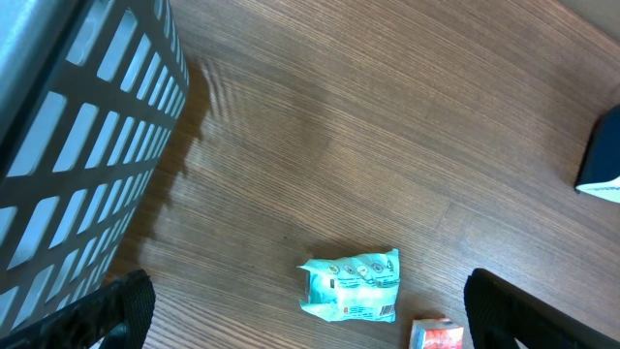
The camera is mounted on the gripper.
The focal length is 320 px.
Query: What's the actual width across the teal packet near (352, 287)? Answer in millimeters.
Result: 61 millimeters
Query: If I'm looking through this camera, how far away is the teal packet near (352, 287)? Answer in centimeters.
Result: 31.5 centimeters
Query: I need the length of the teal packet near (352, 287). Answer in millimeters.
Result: 98 millimeters
